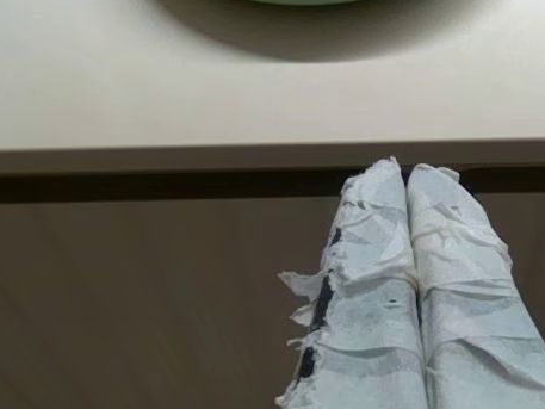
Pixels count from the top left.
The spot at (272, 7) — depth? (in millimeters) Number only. 357
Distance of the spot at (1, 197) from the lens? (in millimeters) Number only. 341
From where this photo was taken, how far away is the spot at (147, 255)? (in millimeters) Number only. 371
